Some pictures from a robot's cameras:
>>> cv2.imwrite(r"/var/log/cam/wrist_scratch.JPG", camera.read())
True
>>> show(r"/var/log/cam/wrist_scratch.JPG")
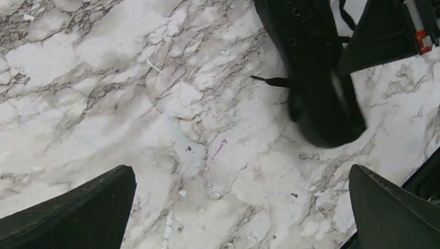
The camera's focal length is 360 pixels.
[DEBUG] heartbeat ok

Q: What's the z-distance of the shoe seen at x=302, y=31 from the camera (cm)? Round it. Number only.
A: 39
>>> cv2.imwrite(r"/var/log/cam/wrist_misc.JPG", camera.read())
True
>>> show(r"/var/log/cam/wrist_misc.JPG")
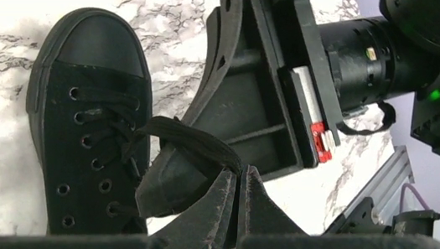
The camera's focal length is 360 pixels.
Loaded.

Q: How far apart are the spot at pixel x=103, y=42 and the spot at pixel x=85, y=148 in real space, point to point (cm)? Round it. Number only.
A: 8
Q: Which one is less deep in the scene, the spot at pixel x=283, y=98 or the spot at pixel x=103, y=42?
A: spot at pixel x=283, y=98
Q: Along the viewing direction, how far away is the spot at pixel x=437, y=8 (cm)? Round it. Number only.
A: 17
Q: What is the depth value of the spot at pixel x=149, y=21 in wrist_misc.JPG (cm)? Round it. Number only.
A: 35
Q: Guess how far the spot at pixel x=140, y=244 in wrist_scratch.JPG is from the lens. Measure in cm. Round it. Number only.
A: 37
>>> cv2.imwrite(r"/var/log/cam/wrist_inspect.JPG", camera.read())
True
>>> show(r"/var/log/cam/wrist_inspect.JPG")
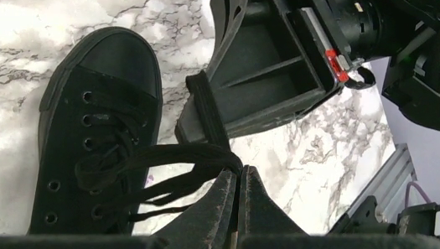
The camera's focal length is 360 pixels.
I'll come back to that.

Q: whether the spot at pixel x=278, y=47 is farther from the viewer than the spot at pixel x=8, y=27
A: No.
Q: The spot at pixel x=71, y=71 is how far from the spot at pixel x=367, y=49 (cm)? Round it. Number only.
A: 21
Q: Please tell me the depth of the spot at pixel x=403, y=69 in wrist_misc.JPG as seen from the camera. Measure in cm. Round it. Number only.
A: 21
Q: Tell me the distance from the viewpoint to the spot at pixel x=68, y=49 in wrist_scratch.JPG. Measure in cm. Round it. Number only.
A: 37
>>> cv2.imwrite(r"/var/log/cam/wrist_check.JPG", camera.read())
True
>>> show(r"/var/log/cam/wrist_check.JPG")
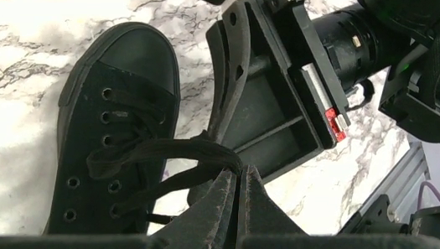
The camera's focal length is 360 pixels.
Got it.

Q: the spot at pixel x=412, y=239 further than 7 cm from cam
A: No.
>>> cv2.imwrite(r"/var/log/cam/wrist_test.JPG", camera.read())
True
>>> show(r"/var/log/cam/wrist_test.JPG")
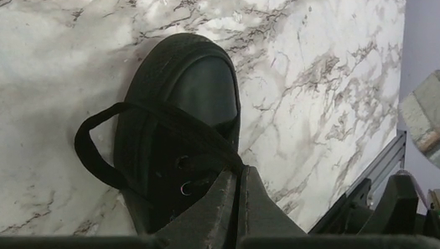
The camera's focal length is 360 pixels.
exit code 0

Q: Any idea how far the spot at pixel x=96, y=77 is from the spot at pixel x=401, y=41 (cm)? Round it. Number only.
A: 61
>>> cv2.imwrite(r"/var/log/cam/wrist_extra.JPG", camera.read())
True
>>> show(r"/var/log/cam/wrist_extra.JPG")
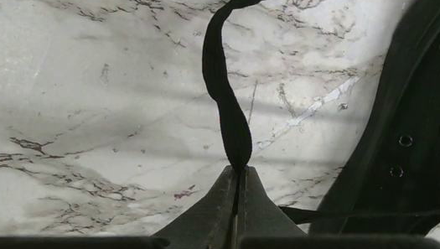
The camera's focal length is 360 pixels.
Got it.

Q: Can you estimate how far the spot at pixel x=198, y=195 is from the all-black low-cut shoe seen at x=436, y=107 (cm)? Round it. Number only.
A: 15
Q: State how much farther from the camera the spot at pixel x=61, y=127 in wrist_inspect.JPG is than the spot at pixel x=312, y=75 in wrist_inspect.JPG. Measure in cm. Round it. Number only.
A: 6
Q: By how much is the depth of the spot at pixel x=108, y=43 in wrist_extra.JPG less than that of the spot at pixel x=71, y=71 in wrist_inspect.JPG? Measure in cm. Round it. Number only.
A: 8
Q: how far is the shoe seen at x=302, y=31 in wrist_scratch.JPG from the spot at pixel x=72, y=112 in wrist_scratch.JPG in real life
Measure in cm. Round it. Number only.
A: 25
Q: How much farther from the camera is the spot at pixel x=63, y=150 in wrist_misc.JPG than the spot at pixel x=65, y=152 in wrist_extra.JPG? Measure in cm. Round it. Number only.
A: 5
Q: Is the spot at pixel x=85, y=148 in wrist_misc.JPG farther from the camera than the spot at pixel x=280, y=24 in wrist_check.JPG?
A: Yes.
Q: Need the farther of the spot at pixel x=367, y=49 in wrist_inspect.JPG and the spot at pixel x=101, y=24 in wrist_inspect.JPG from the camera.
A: spot at pixel x=101, y=24 in wrist_inspect.JPG
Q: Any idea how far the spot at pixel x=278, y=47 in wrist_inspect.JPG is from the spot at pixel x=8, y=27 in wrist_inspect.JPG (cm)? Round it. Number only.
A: 20
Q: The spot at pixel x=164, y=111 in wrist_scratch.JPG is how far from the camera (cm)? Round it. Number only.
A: 39
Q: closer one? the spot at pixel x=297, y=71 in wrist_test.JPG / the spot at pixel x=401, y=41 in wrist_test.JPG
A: spot at pixel x=297, y=71 in wrist_test.JPG
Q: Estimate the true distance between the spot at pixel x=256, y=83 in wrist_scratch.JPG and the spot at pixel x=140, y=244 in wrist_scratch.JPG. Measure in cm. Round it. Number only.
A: 21
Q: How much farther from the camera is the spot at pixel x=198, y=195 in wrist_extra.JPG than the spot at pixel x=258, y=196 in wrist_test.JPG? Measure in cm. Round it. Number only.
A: 13
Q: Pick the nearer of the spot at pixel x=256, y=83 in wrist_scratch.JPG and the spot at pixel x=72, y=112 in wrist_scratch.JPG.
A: spot at pixel x=72, y=112 in wrist_scratch.JPG
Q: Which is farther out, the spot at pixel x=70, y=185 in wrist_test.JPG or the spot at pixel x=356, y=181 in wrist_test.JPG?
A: spot at pixel x=356, y=181 in wrist_test.JPG
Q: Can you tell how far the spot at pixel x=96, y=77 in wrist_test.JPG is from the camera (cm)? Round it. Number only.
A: 21
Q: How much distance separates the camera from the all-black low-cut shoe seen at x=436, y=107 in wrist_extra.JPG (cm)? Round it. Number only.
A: 20
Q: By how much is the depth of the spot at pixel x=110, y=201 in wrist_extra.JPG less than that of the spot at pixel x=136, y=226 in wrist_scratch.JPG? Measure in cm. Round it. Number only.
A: 15
